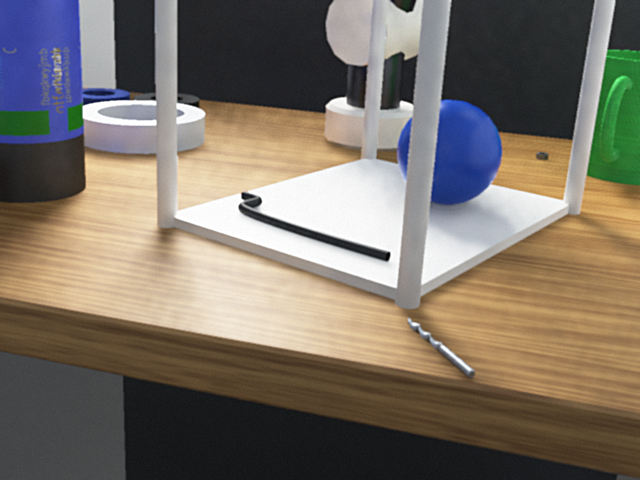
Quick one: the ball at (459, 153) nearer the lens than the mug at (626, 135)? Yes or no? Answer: Yes.
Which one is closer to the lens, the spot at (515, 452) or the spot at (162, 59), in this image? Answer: The spot at (515, 452).
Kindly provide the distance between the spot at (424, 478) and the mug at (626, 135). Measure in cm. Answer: 72.8cm.
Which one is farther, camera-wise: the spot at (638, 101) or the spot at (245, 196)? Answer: The spot at (638, 101).
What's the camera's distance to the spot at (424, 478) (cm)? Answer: 124.6cm.
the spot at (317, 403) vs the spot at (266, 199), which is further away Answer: The spot at (266, 199).
